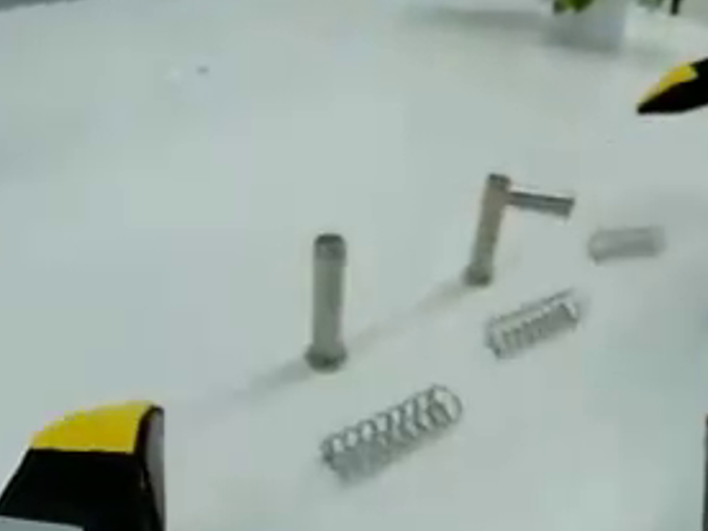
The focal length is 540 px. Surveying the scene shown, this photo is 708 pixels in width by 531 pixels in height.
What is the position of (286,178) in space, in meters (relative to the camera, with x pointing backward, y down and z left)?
(-0.357, -0.057, 0.046)

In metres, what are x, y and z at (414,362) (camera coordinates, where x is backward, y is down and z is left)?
(-0.230, 0.042, -0.025)

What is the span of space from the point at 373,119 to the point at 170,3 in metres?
0.634

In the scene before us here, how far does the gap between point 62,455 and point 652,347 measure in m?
0.249

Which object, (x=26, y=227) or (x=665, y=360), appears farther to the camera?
(x=26, y=227)

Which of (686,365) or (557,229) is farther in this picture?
(557,229)

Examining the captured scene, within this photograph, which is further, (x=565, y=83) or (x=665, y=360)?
(x=565, y=83)

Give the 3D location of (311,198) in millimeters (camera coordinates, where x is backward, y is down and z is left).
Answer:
(-338, -41, 27)

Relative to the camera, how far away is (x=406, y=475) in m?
0.184

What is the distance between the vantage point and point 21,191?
0.313m

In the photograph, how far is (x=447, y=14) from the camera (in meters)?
0.952

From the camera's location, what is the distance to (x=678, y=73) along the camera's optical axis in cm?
29.6

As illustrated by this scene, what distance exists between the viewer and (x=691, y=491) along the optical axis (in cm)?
16.9

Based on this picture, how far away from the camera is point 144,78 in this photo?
50.8cm

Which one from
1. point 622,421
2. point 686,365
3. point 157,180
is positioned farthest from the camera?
point 157,180

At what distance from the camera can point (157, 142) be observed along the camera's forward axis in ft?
1.277

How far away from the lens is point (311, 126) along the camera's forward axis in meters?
0.434

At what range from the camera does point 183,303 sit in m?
0.250

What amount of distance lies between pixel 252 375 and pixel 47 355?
93 millimetres

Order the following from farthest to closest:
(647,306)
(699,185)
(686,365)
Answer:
(699,185) > (647,306) > (686,365)

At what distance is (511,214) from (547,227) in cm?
2.5

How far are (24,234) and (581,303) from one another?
1.019 ft

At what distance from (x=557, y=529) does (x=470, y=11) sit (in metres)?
1.050
